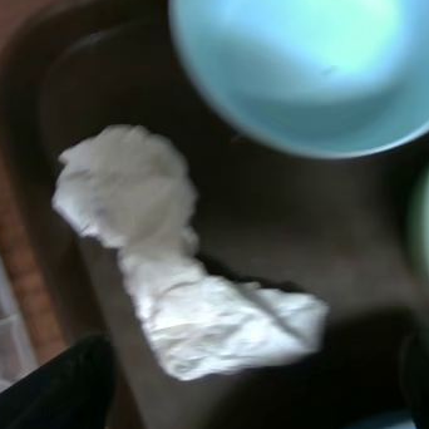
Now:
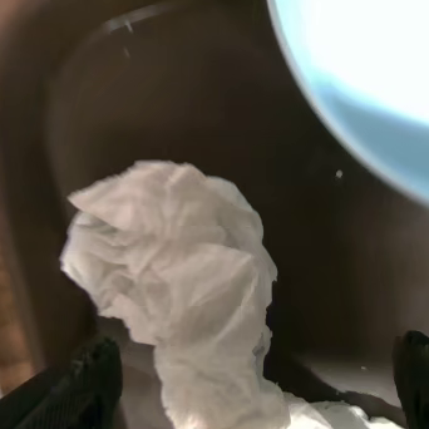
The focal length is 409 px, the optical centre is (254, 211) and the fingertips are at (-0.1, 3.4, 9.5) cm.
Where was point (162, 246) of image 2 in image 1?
[122, 179]
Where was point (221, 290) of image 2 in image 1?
[159, 203]
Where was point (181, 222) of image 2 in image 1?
[133, 164]
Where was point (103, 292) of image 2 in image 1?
[84, 218]
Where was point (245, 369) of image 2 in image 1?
[175, 254]
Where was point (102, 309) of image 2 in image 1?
[83, 230]
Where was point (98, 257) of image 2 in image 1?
[80, 193]
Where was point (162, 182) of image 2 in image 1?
[121, 139]
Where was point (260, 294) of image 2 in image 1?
[183, 205]
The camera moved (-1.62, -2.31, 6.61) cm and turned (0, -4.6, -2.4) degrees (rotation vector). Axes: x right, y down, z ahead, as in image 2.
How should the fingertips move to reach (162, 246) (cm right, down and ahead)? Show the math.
Match in image 1: (122, 179)
Lens distortion: small
Without the rotation = (122, 179) rotated by (0, 4.6, 2.4) degrees = (159, 175)
Parallax in y = 175 - 246 = -71 px
Pixels from centre = 175 - 211 = -36 px
Depth = (focal length * move down - pixels from centre * move ahead) / parallax = (409 * (-2.31) - (-36) * 6.61) / (-71) = (-944.79 - (-237.96)) / (-71) = -706.83 / (-71) = 10.0 cm
Right of the camera = (x - centre x) * depth / focal length = (162 - 254) * 10.0 / 409 = -2.2 cm
Down from the camera = (y - centre y) * depth / focal length = (246 - 211) * 10.0 / 409 = 0.9 cm
Offset = (right, down, depth) - fingertips = (-2.2, 0.9, 10.0) - (-0.1, 3.4, 9.5) = (-2.1, -2.5, 0.5) cm
Between the fingers? no
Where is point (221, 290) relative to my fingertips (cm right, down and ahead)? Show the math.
Match in image 1: (159, 203)
Lens distortion: small
Without the rotation = (159, 203) rotated by (0, 4.6, 2.4) degrees = (193, 200)
Parallax in y = 200 - 290 = -90 px
Pixels from centre = 200 - 211 = -11 px
Depth = (focal length * move down - pixels from centre * move ahead) / parallax = (409 * (-2.31) - (-11) * 6.61) / (-90) = (-944.79 - (-72.71)) / (-90) = -872.08 / (-90) = 9.7 cm
Right of the camera = (x - centre x) * depth / focal length = (221 - 254) * 9.7 / 409 = -0.8 cm
Down from the camera = (y - centre y) * depth / focal length = (290 - 211) * 9.7 / 409 = 1.9 cm
Offset = (right, down, depth) - fingertips = (-0.8, 1.9, 9.7) - (-0.1, 3.4, 9.5) = (-0.7, -1.5, 0.2) cm
Between the fingers? maybe
